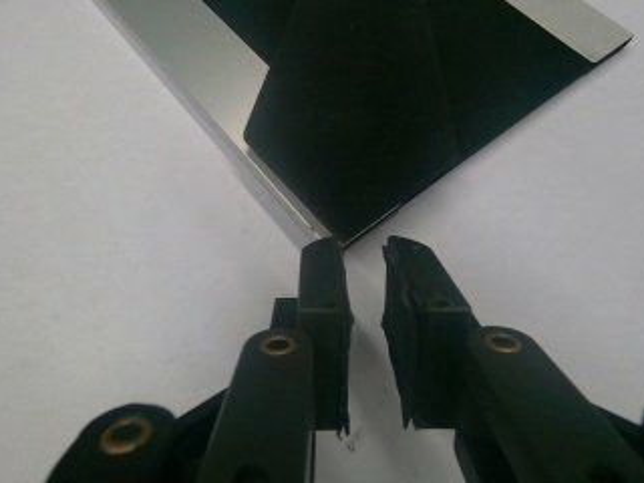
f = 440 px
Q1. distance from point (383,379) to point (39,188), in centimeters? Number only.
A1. 11.7

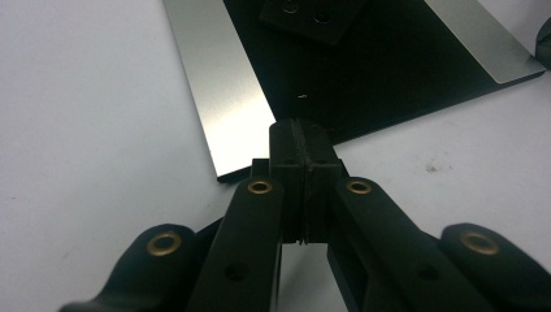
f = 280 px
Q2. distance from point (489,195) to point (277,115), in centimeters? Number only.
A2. 9.1

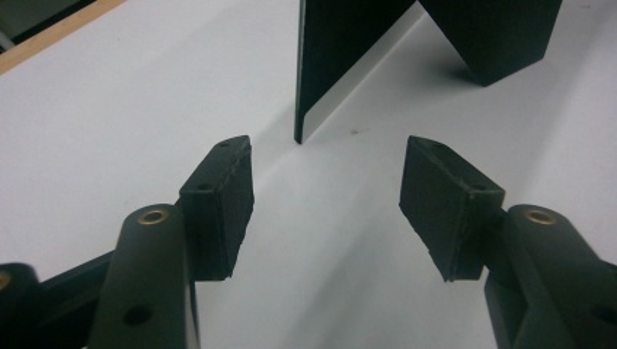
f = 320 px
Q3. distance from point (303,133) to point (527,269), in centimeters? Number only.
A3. 13.7

